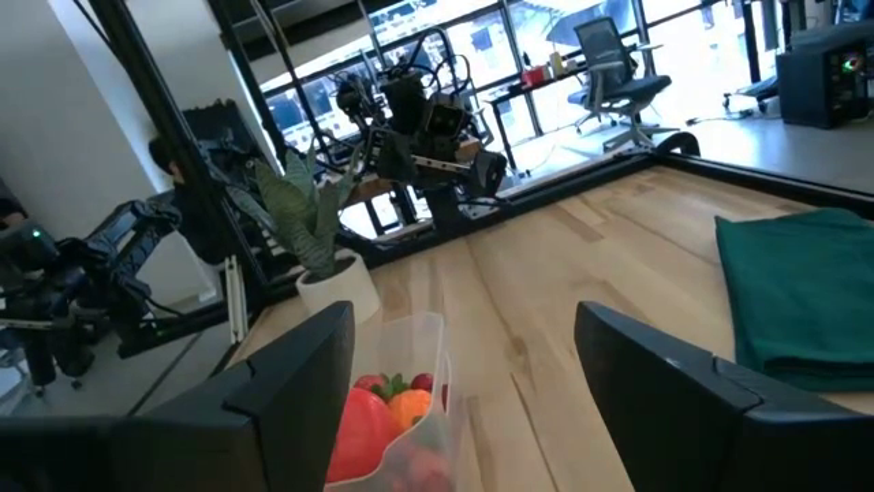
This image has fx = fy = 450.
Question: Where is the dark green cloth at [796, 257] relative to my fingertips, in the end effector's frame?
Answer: 29.9cm right, 8.7cm down, 25.6cm forward

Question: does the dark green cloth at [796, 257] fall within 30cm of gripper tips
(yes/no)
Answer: No

